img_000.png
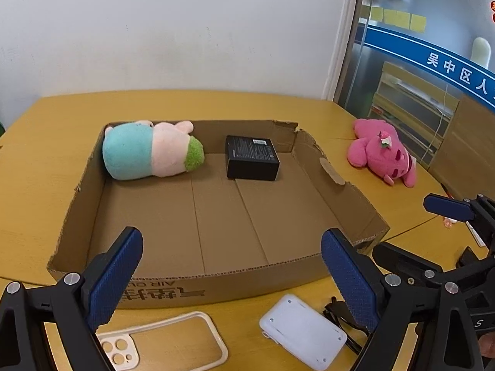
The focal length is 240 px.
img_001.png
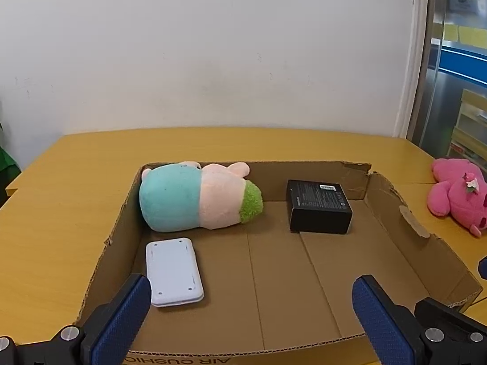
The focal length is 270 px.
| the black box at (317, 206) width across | 0.107 meters |
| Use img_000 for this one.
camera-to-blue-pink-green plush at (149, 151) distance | 0.386 meters |
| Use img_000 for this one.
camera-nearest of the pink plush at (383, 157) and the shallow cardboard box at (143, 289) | The shallow cardboard box |
